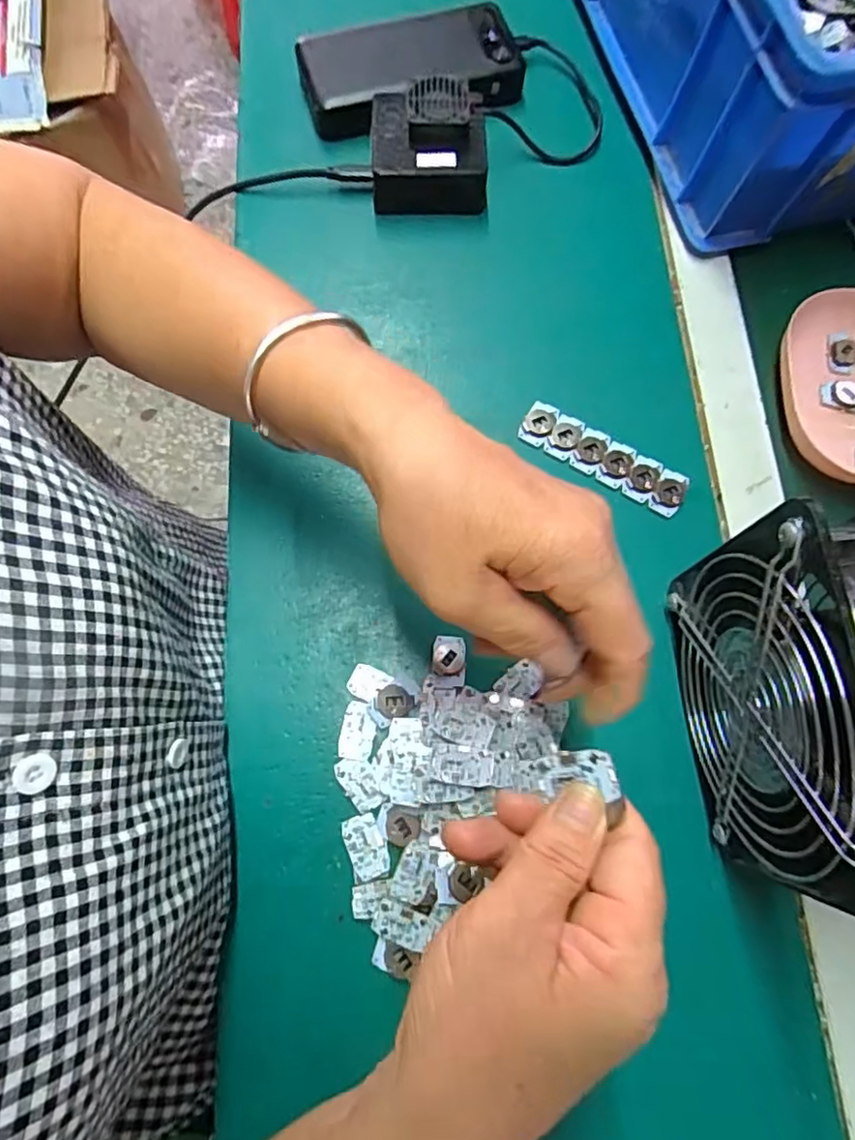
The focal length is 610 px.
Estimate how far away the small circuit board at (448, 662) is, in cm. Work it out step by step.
Endpoints: (449, 636), (448, 688)
True size ≈ 3.0 cm
Size in the image = sqrt((449 - 448)^2 + (688 - 636)^2) = 52 px
Depth = focal length * true size / size in the image = 610 * 3.0 / 52 = 35.2 cm
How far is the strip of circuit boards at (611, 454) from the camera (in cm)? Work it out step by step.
Endpoints: (523, 417), (684, 502)
True size ≈ 11.4 cm
Size in the image = sqrt((684 - 523)^2 + (502 - 417)^2) = 182 px
Depth = focal length * true size / size in the image = 610 * 11.4 / 182 = 38.2 cm
